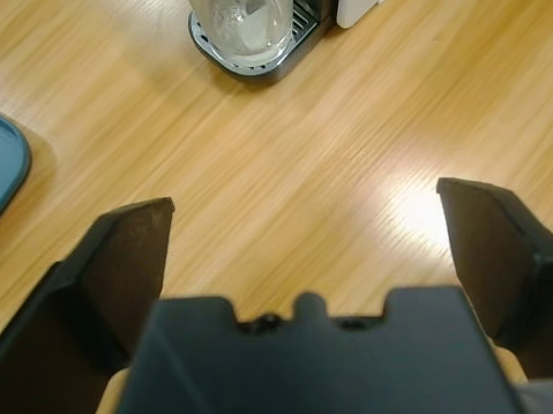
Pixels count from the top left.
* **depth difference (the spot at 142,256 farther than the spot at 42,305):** 3.2 cm
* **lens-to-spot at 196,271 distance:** 26.5 cm
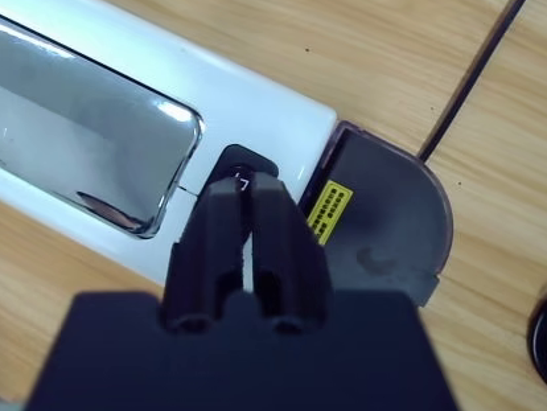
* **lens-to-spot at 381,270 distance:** 18.5 cm
